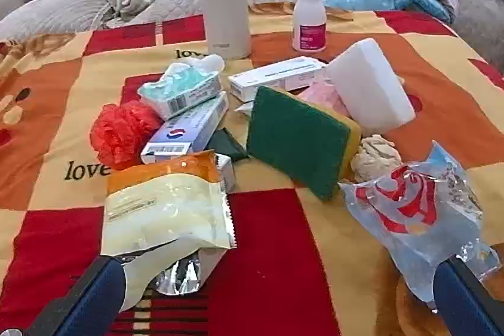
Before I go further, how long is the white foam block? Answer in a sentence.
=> The longest measurement of the white foam block is around 8.7 cm.
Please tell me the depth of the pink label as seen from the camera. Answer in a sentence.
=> The camera is separated from the pink label by 50.6 cm.
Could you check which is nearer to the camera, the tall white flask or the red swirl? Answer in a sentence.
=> From the camera's viewpoint, the closer of the tall white flask and the red swirl is the red swirl.
